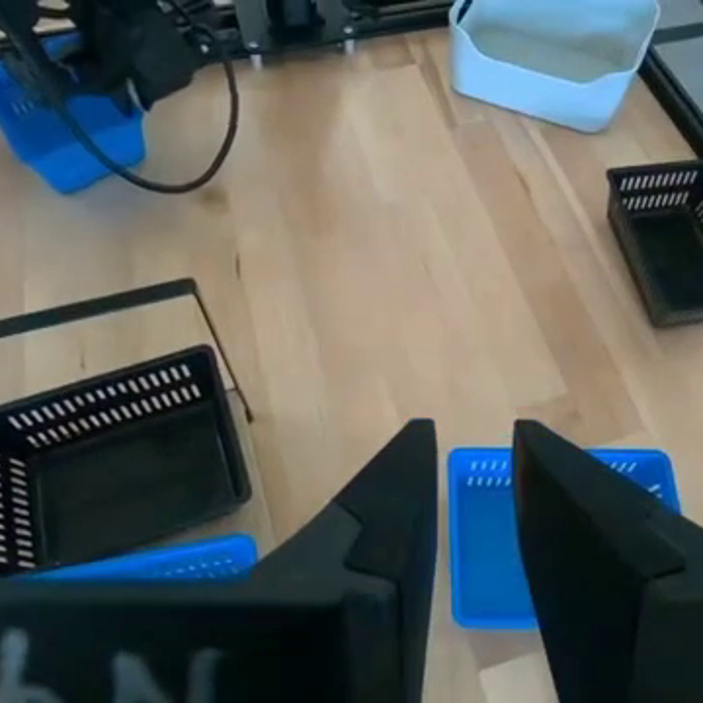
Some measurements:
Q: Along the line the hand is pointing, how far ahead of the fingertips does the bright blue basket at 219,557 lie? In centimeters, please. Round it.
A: 19
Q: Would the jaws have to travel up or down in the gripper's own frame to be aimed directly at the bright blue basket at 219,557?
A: down
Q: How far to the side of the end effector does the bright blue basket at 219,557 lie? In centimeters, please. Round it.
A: left by 11
